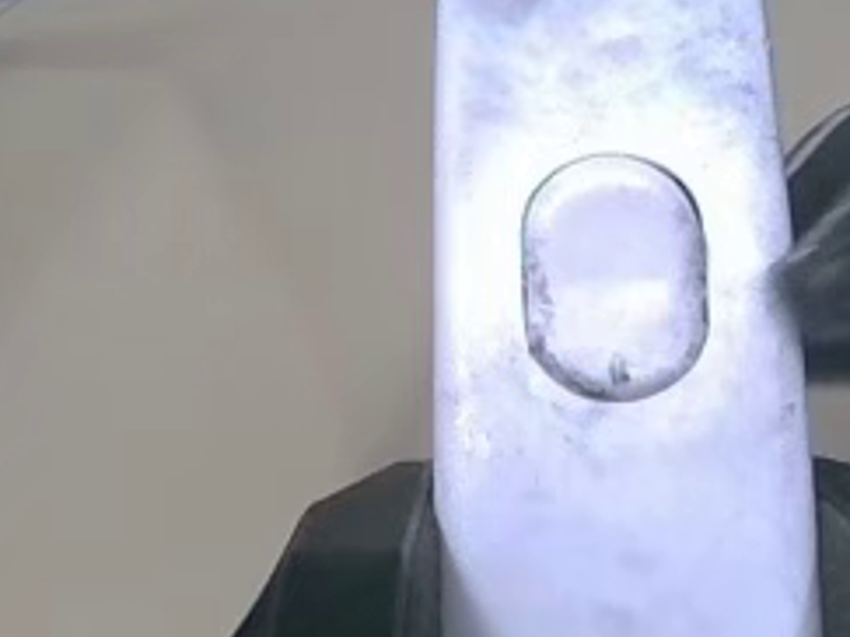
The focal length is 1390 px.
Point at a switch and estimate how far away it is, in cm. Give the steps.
Pixel: (627, 323)
Edge pixels: (522, 278), (704, 278)
Size in the image = 704 - 522 = 182 px
Actual size ≈ 1.2 cm
Distance = focal length × actual size / size in the image = 1390 × 1.2 / 182 = 9.2 cm
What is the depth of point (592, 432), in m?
0.091
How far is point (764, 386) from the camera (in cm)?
9.2
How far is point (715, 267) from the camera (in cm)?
9.5
